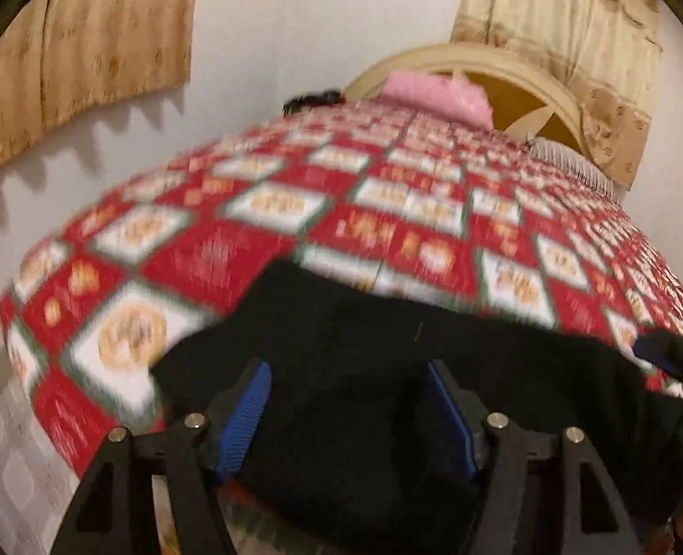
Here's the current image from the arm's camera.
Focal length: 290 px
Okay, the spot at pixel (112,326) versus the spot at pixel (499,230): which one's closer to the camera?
spot at pixel (112,326)
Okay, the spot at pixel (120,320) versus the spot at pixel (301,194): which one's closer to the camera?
spot at pixel (120,320)
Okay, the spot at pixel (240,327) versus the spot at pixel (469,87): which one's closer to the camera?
spot at pixel (240,327)
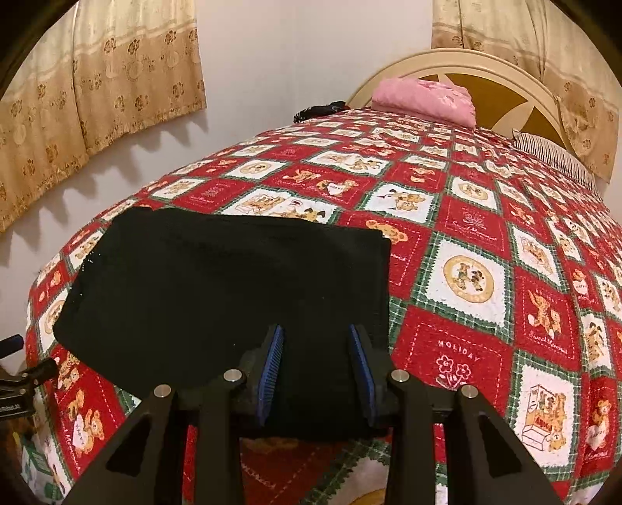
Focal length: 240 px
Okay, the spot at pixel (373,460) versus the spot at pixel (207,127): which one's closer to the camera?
spot at pixel (373,460)
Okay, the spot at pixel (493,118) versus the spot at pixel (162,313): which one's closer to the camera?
spot at pixel (162,313)
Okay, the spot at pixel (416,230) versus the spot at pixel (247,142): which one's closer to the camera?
spot at pixel (416,230)
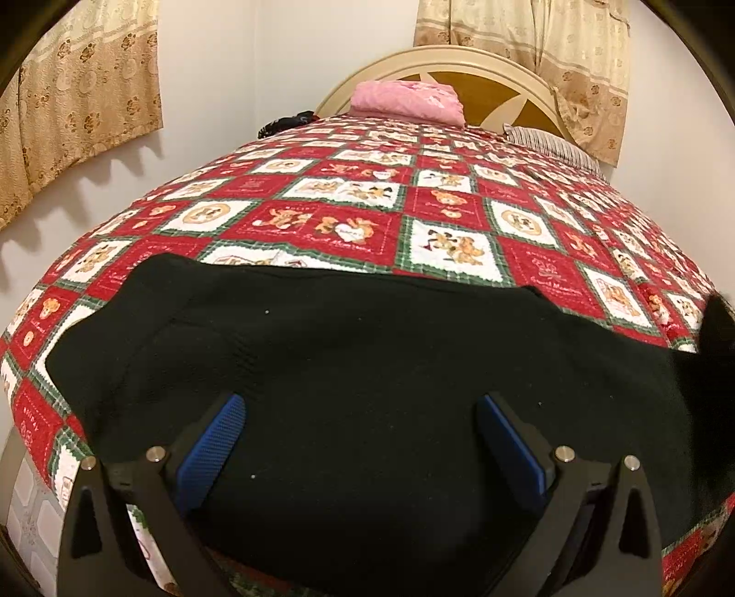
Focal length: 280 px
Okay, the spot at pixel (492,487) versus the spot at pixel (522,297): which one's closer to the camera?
spot at pixel (492,487)
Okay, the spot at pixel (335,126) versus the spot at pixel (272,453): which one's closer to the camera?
spot at pixel (272,453)
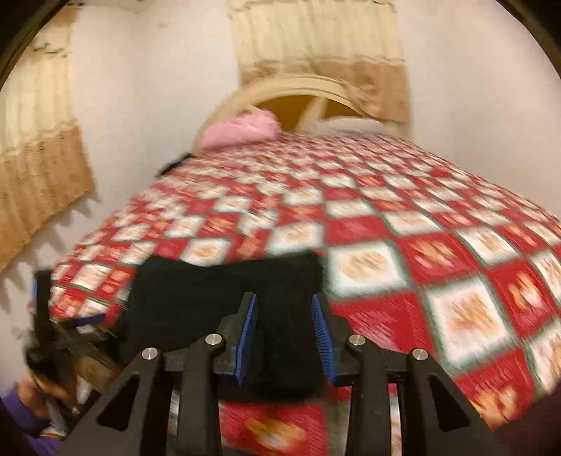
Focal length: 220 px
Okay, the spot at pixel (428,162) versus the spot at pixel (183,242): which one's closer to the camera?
spot at pixel (183,242)
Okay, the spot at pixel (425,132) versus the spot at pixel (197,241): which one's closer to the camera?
spot at pixel (197,241)
